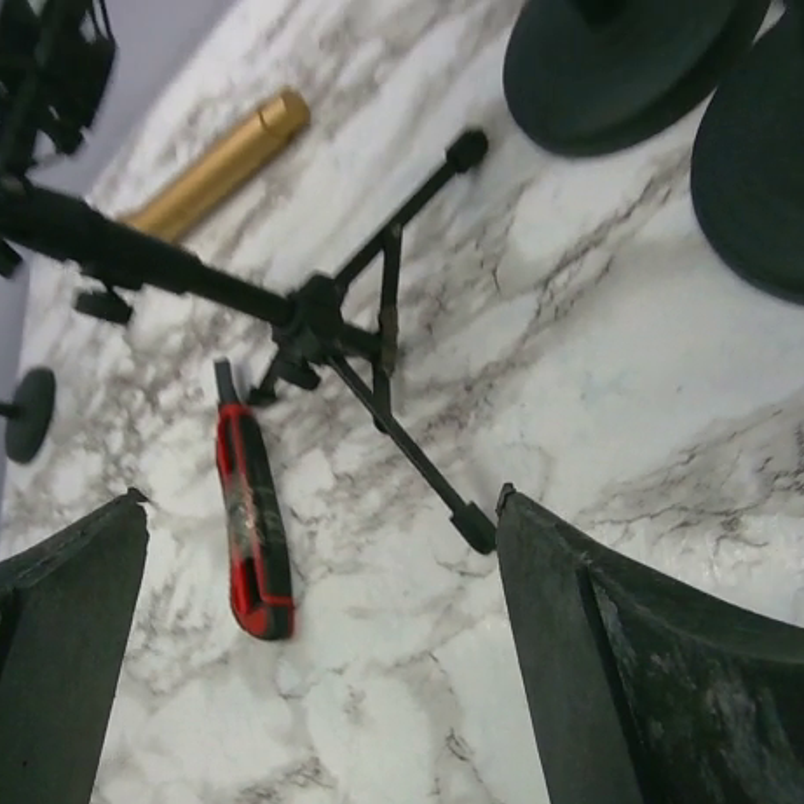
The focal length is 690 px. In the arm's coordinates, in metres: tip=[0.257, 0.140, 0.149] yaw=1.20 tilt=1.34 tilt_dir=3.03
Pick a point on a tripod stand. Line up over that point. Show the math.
Tripod stand: at (51, 100)
Spot straight below the gripper: (628, 571)
Gap right in the picture ≈ -0.093 m
Gap up in the picture ≈ 0.156 m
Picture right, in the arm's axes = (cos(yaw), sin(yaw)) = (cos(1.20), sin(1.20)) = (0.362, 0.932)
Picture up, in the arm's axes = (-sin(yaw), cos(yaw)) = (-0.932, 0.362)
Move = gap right * picture right + gap up * picture up = -0.093 * (0.362, 0.932) + 0.156 * (-0.932, 0.362) = (-0.179, -0.030) m
Target = tip + move = (0.257, 0.140) + (-0.179, -0.030) = (0.078, 0.110) m
Distance to move = sqrt((-0.179)^2 + (-0.030)^2) = 0.181 m
Already lined up (within 0.02 m)? 0.181 >= 0.02, so no
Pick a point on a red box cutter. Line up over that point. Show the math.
Red box cutter: at (257, 531)
Spot straight below the gripper: (628, 571)
Gap right in the picture ≈ -0.197 m
Gap up in the picture ≈ 0.043 m
Picture right, in the arm's axes = (cos(yaw), sin(yaw)) = (cos(1.20), sin(1.20)) = (0.362, 0.932)
Picture up, in the arm's axes = (-sin(yaw), cos(yaw)) = (-0.932, 0.362)
Move = gap right * picture right + gap up * picture up = -0.197 * (0.362, 0.932) + 0.043 * (-0.932, 0.362) = (-0.111, -0.168) m
Target = tip + move = (0.257, 0.140) + (-0.111, -0.168) = (0.146, -0.028) m
Distance to move = sqrt((-0.111)^2 + (-0.168)^2) = 0.201 m
Already lined up (within 0.02 m)? 0.201 >= 0.02, so no
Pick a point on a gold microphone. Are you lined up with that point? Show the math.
Gold microphone: at (260, 138)
Spot straight below the gripper: (628, 571)
Gap right in the picture ≈ -0.196 m
Gap up in the picture ≈ 0.308 m
Picture right, in the arm's axes = (cos(yaw), sin(yaw)) = (cos(1.20), sin(1.20)) = (0.362, 0.932)
Picture up, in the arm's axes = (-sin(yaw), cos(yaw)) = (-0.932, 0.362)
Move = gap right * picture right + gap up * picture up = -0.196 * (0.362, 0.932) + 0.308 * (-0.932, 0.362) = (-0.358, -0.071) m
Target = tip + move = (0.257, 0.140) + (-0.358, -0.071) = (-0.101, 0.069) m
Distance to move = sqrt((-0.358)^2 + (-0.071)^2) = 0.365 m
Lined up (within 0.02 m)? 0.365 >= 0.02, so no
